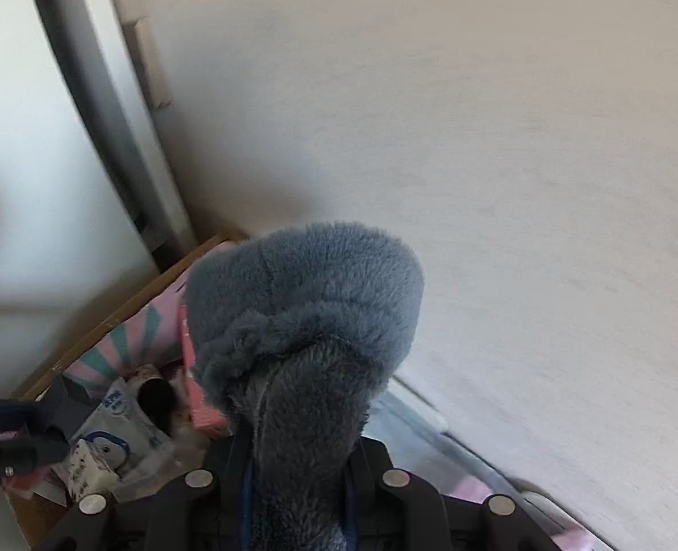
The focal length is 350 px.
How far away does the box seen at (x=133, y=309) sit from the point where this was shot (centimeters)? approx. 24.9 centimetres
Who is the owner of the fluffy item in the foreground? The photo cannot show that.
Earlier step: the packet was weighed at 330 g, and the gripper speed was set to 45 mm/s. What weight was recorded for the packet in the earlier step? The recorded weight of the packet was 330 g.
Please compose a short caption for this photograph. A fluffy grey item at a black gripper, with storage containers behind it.
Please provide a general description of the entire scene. A soft, plush item is positioned at the black gripper in the foreground, in front of a plain pale wall. To the left is an open box holding assorted packets and other small items, and part of a translucent plastic container is visible at the lower right.
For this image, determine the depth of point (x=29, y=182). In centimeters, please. approx. 19.5 centimetres
